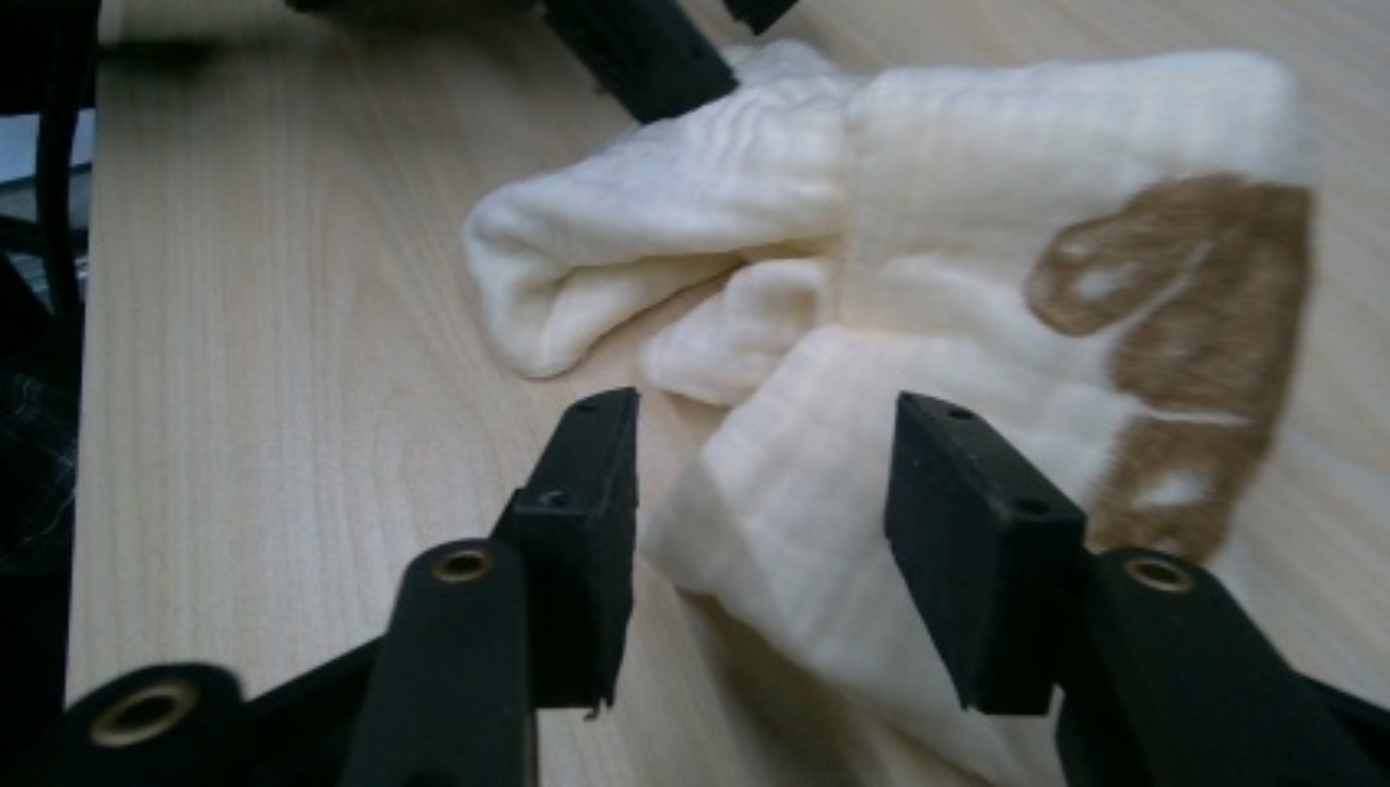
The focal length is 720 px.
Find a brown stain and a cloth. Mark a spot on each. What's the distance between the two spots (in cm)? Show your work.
Brown stain: at (1198, 254), depth ≈ 9.8 cm
Cloth: at (1014, 237), depth ≈ 10.8 cm
Gap in the image plane ≈ 2.1 cm
Depth gap = 10.8 − 9.8 = 1.0 cm
Total distance = √(gap in the image plane² + depth gap²) = √(2.1² + 1.0²) = 2.3 cm
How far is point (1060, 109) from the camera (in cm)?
10.2
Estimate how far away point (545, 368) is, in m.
0.16
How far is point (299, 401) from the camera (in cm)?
16.1
